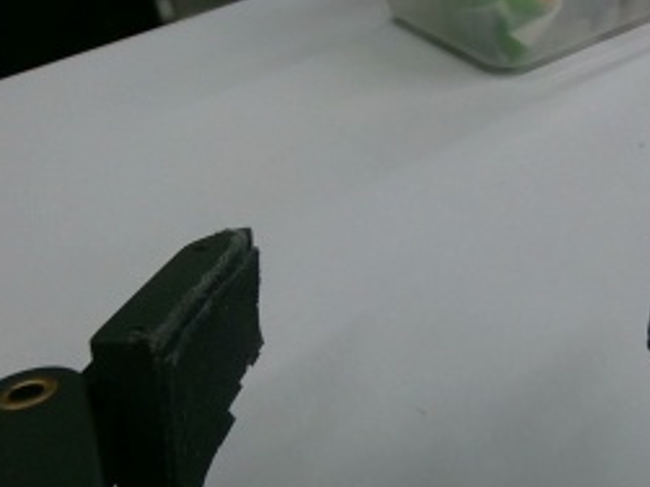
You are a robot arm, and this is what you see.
please estimate depth for the spot at <459, 247>
Roughly is fine. Write numbers in words.
twenty-one centimetres
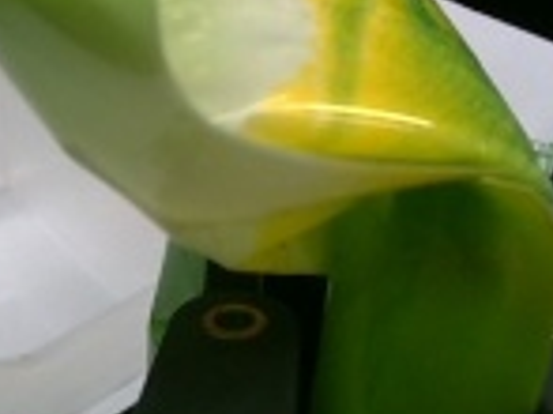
please estimate depth for the spot at <528, 9>
Roughly is fine. Write numbers in words.
one hundred forty-two centimetres
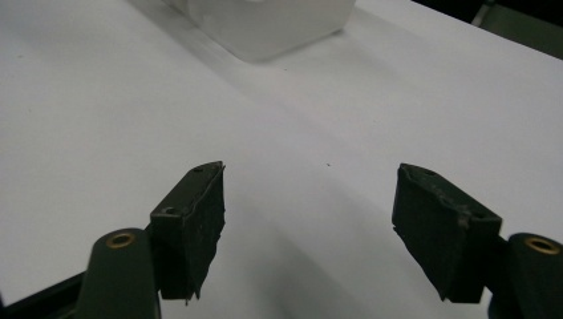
please estimate depth for the spot at <474, 173>
Roughly is fine. Write numbers in words.
eighteen centimetres
